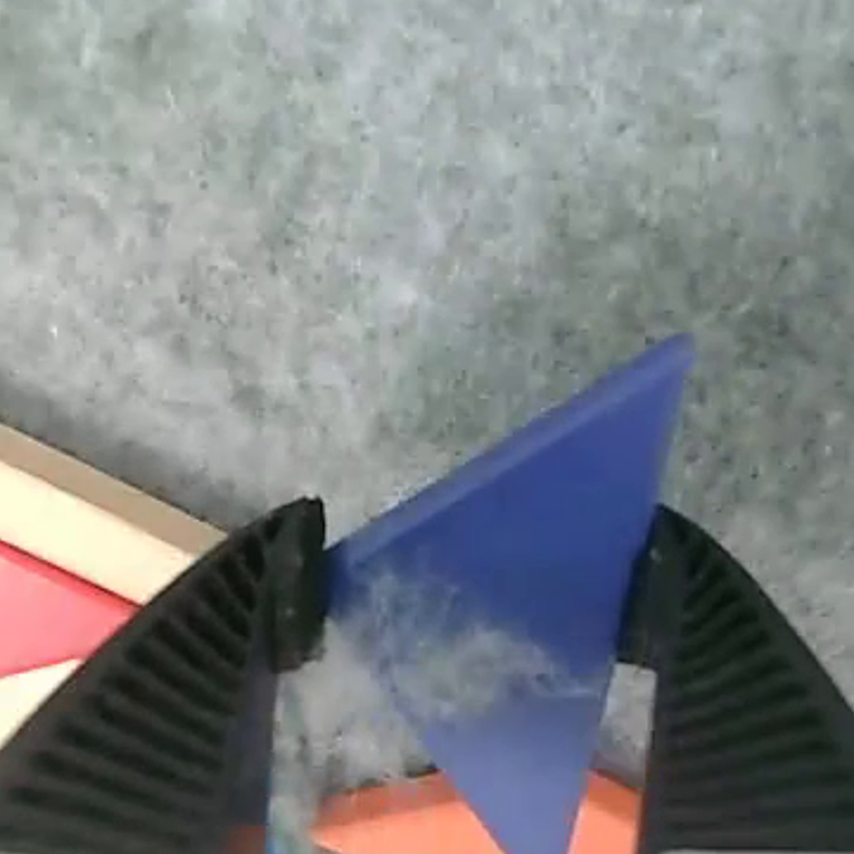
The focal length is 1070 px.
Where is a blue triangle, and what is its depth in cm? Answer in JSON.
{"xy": [537, 530], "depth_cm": 12.1}
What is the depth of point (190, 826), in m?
0.082
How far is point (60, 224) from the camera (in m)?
0.131
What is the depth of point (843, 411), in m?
0.140
